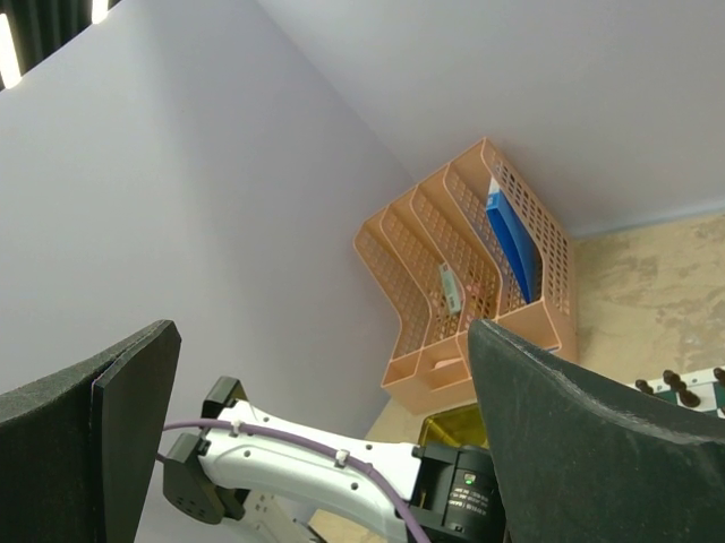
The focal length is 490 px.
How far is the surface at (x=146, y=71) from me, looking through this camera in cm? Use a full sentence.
The depth of the surface at (x=146, y=71) is 87.1 centimetres.
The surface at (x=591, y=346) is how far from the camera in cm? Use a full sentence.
In camera coordinates, the surface at (x=591, y=346) has a depth of 74.0 centimetres.
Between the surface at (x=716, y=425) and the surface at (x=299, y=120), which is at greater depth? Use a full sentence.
Of the two, the surface at (x=716, y=425) and the surface at (x=299, y=120), the farther is the surface at (x=299, y=120).
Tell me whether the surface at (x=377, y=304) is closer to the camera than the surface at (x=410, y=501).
no
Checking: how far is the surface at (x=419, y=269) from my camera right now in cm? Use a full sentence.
The distance from the camera to the surface at (x=419, y=269) comes out to 102.4 centimetres.
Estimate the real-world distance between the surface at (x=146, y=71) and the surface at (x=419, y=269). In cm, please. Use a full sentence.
As the crow flies, the surface at (x=146, y=71) to the surface at (x=419, y=269) is 64.3 centimetres.
